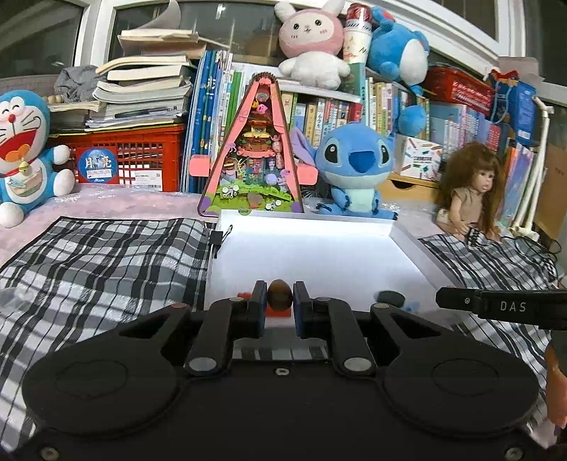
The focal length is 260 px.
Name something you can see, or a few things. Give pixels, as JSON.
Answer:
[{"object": "disc", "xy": [389, 297]}]

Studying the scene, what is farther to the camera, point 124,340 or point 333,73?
point 333,73

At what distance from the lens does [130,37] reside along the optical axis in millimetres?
355

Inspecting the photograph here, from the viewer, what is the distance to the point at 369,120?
0.576 m

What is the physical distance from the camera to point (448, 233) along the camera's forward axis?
47.2cm

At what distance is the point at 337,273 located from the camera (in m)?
0.329

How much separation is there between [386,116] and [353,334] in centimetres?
62.8

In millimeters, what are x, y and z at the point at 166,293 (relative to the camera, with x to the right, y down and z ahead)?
(-118, 71, 245)

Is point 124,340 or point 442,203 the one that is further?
point 442,203

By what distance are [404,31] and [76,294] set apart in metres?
0.807

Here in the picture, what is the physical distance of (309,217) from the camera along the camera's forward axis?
41.4 cm

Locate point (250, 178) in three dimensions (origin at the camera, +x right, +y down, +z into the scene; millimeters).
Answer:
(-55, -77, 448)

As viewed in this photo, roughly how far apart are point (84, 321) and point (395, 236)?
1.509 ft

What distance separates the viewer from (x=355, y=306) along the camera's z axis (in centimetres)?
27.6

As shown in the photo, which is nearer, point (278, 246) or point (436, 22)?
point (278, 246)

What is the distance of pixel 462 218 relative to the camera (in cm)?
52.4

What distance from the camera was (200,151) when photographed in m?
0.497

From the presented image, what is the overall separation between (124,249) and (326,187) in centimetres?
41.3
